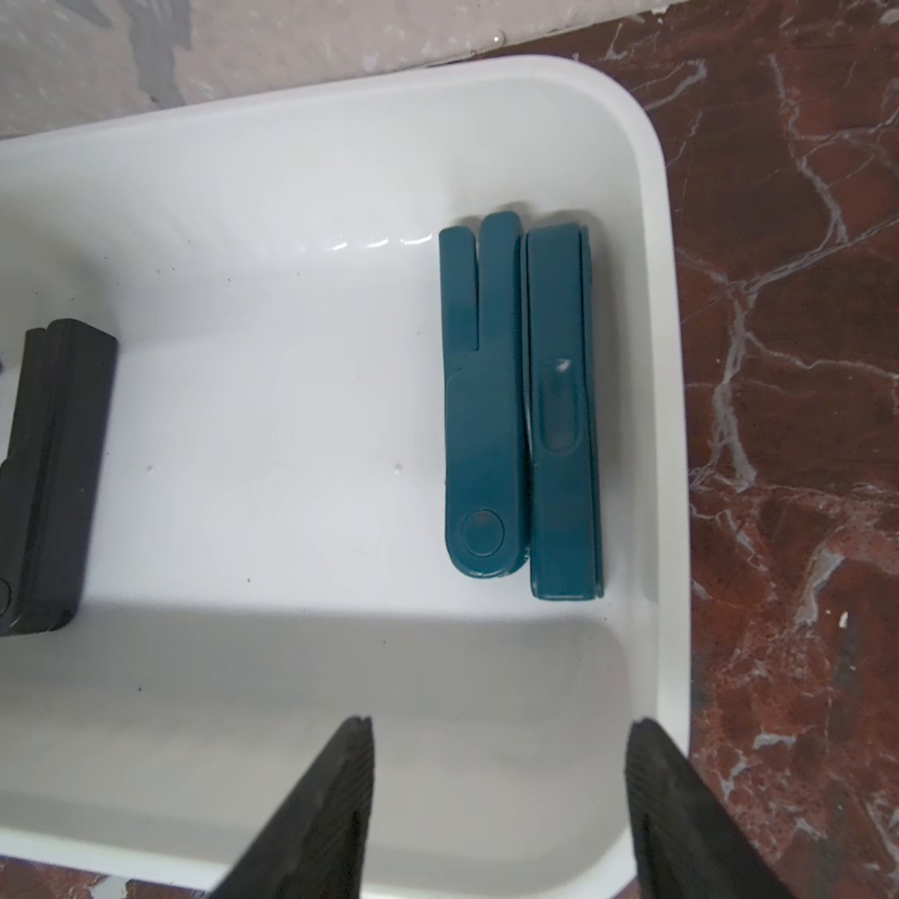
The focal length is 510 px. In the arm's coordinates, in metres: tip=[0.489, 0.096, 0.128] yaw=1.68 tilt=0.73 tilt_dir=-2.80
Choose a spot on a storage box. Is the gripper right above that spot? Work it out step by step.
Storage box: pixel (258, 171)
Going straight down, the gripper lands at: (552, 661)
Gap right in the image ≈ -0.119 m
Gap up in the image ≈ 0.189 m
Image right, in the arm's axes = (cos(yaw), sin(yaw)) = (cos(1.68), sin(1.68)) = (-0.109, 0.994)
Image up, in the arm's axes = (-sin(yaw), cos(yaw)) = (-0.994, -0.109)
Move = gap right × image right + gap up × image up = -0.119 × (-0.109, 0.994) + 0.189 × (-0.994, -0.109) = (-0.175, -0.139) m
Goal = tip + move = (0.489, 0.096) + (-0.175, -0.139) = (0.314, -0.043) m
Distance to move = √((-0.175)² + (-0.139)²) = 0.223 m
Lined up (within 0.02 m)? 0.223 ≥ 0.02, so no
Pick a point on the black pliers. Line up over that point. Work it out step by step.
Black pliers: pixel (40, 474)
Going straight down, the gripper lands at: (552, 661)
Gap right in the image ≈ -0.236 m
Gap up in the image ≈ 0.072 m
Image right, in the arm's axes = (cos(yaw), sin(yaw)) = (cos(1.68), sin(1.68)) = (-0.109, 0.994)
Image up, in the arm's axes = (-sin(yaw), cos(yaw)) = (-0.994, -0.109)
Move = gap right × image right + gap up × image up = -0.236 × (-0.109, 0.994) + 0.072 × (-0.994, -0.109) = (-0.046, -0.242) m
Goal = tip + move = (0.489, 0.096) + (-0.046, -0.242) = (0.443, -0.146) m
Distance to move = √((-0.046)² + (-0.242)²) = 0.246 m
Lined up to begin with (within 0.02 m)? 0.246 ≥ 0.02, so no
